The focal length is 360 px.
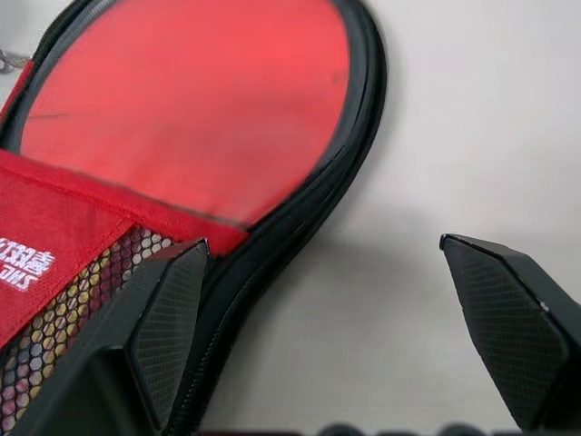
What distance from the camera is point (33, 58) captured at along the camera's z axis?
233 millimetres

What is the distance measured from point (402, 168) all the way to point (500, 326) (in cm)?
8.5

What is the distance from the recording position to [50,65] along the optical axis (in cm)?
21.6

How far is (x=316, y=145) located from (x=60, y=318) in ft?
0.387

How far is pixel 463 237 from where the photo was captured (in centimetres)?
9.8

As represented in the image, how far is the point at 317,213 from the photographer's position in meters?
0.135

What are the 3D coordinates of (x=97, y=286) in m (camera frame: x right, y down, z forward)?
(-0.070, 0.026, 0.132)

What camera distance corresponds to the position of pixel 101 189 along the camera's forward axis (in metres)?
0.149

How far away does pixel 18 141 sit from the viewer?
184mm

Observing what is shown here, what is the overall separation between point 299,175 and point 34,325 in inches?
4.59

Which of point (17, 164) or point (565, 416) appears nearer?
point (565, 416)

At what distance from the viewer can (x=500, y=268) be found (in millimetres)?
75

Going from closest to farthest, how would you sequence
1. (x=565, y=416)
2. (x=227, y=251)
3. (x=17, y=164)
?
(x=565, y=416), (x=227, y=251), (x=17, y=164)

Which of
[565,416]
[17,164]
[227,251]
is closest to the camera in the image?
[565,416]

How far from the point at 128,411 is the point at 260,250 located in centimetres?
6.9

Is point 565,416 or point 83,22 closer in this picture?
point 565,416

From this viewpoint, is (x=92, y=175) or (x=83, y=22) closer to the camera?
(x=92, y=175)

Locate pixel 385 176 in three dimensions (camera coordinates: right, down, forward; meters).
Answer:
(0.041, -0.017, 0.149)

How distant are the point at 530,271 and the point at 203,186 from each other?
0.113m

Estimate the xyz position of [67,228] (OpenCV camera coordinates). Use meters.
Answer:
(-0.091, 0.004, 0.149)

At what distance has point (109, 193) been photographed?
0.147 m

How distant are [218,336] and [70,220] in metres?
0.086

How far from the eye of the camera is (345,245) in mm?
140
